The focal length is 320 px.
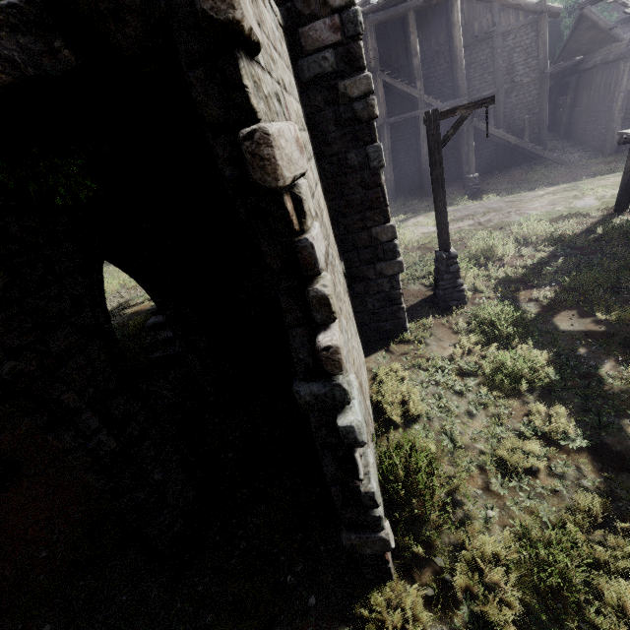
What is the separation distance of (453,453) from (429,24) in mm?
24304

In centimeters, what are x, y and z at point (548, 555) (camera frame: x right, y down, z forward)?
(314, 324, 423)

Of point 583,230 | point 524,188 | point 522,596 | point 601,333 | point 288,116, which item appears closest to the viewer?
point 288,116

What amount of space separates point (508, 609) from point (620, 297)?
8263mm

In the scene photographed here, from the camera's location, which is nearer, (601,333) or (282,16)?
(282,16)

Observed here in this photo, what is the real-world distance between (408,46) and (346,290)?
20907 mm

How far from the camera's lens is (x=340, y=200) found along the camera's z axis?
6902 millimetres

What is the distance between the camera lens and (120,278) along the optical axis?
1830cm

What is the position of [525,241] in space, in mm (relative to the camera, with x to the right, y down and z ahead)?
(8168, -2850, 12242)

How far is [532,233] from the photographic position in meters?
12.1

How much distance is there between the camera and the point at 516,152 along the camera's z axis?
21359 mm

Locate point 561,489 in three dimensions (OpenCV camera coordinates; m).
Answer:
(3.77, 2.67, 4.81)

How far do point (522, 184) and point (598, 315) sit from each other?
1404 centimetres

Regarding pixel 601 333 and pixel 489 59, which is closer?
pixel 601 333

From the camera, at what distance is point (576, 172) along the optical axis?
17891 millimetres

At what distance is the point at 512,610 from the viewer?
376 centimetres

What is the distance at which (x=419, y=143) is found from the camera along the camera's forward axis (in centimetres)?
2175

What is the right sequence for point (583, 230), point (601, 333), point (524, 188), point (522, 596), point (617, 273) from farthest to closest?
1. point (524, 188)
2. point (583, 230)
3. point (617, 273)
4. point (601, 333)
5. point (522, 596)

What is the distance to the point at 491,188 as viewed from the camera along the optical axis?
766 inches

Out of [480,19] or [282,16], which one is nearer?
[282,16]

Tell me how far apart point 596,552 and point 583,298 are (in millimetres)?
6583

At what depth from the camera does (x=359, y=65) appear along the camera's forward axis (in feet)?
18.8

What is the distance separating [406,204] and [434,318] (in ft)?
46.7
